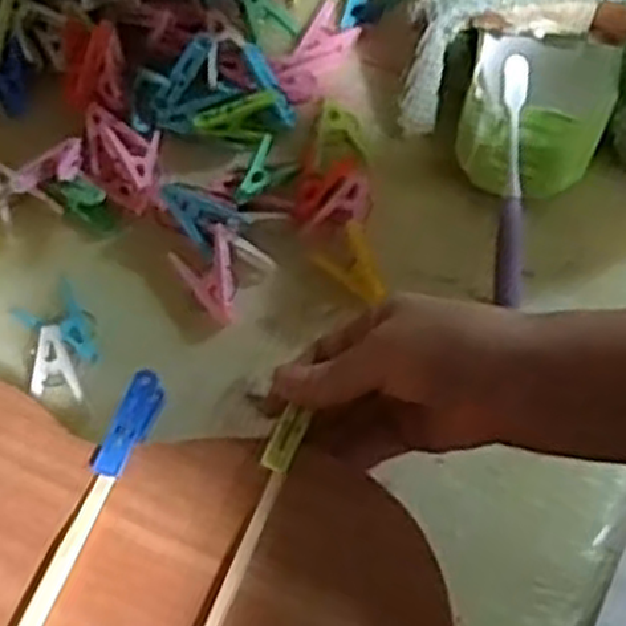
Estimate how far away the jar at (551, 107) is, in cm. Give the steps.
Opposite edges: (459, 114), (612, 114)
Real size ≈ 8.6 cm
Size in pixels = 612 − 459 = 153 px
Focal length ≈ 1030 px
Depth = focal length × real size ÷ size in pixels = 1030 × 8.6 ÷ 153 = 57.9 cm
